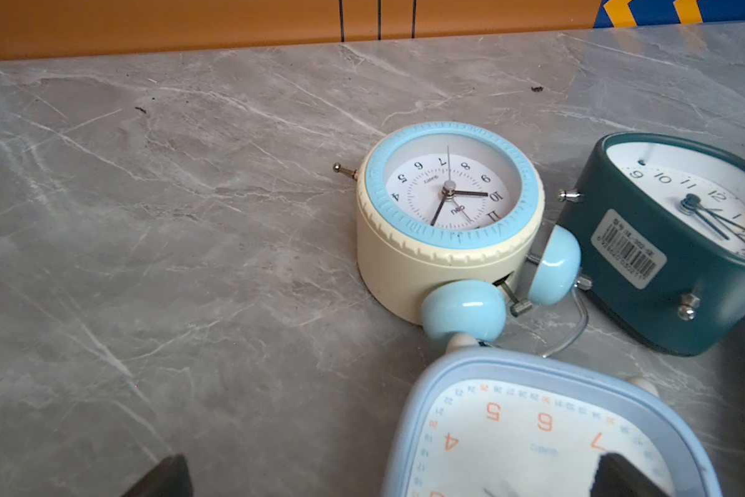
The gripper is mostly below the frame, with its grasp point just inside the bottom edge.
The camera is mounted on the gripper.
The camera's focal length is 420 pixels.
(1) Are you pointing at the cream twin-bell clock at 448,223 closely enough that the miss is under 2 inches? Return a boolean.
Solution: True
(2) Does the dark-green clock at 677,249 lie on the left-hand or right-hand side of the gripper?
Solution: Right, I think.
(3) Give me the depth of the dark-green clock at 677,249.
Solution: I'd say 6.4 inches.
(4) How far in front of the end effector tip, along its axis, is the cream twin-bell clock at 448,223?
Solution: 3.9 inches in the pointing direction.
